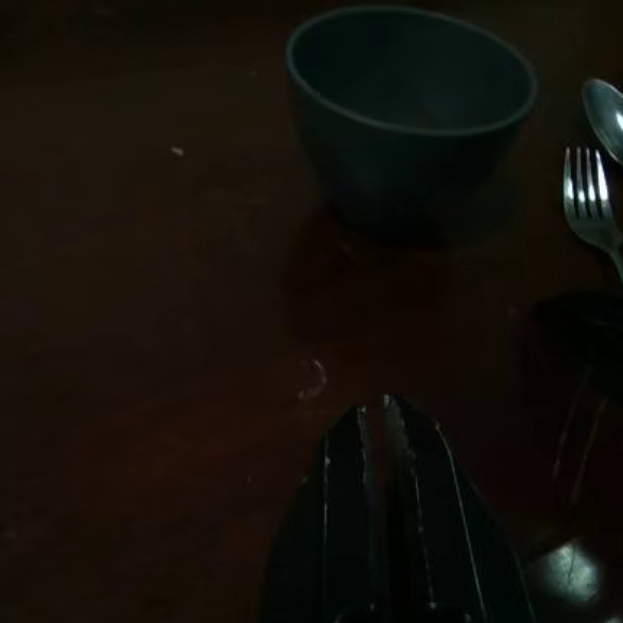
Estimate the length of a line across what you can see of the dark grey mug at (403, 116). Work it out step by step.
Physical span: about 9.4 cm
Endpoints: (289, 45), (490, 171)
Span in the image = sqrt((490 - 289)^2 + (171 - 45)^2) = 237 px
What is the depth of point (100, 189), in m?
0.278
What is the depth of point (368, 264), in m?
0.265
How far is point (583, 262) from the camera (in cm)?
28.0
